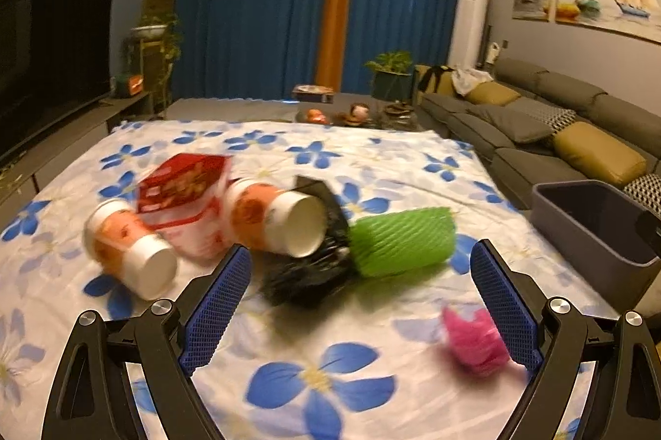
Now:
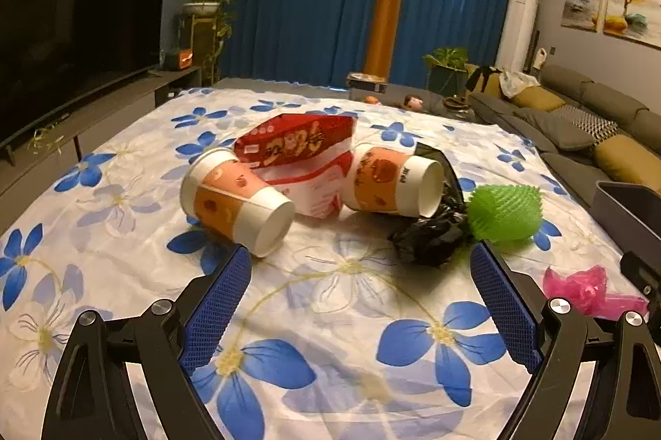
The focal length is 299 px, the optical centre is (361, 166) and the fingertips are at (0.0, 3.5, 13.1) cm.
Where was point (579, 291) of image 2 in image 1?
[478, 335]
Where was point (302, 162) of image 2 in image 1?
[191, 204]
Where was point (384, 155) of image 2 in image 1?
[257, 193]
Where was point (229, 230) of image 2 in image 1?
[121, 276]
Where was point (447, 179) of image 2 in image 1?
[333, 211]
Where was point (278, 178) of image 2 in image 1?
[174, 220]
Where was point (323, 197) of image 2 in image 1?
[206, 238]
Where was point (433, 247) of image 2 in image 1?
[304, 289]
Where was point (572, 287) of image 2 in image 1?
[469, 331]
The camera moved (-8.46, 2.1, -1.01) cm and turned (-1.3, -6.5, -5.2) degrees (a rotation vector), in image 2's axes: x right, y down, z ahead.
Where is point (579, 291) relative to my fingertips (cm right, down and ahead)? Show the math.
In image 1: (478, 335)
Lens distortion: too large to triangulate
Depth by eye ≈ 17.6 cm
Right of the camera ≈ 17.6 cm
Down from the camera ≈ 10.0 cm
From the fingertips = (right, down, depth) − fingertips = (17.6, 10.0, 17.6) − (0.0, 3.5, 13.1) = (17.6, 6.5, 4.5) cm
Between the fingers? no
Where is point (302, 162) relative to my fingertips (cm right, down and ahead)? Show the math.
In image 1: (191, 204)
Lens distortion: too large to triangulate
Depth by eye ≈ 29.4 cm
Right of the camera = (x − centre x) × depth / focal length = (302 − 361) × 29.4 / 299 = -5.8 cm
Down from the camera = (y − centre y) × depth / focal length = (162 − 166) × 29.4 / 299 = -0.4 cm
From the fingertips = (right, down, depth) − fingertips = (-5.8, -0.4, 29.4) − (0.0, 3.5, 13.1) = (-5.8, -3.9, 16.3) cm
Between the fingers? no
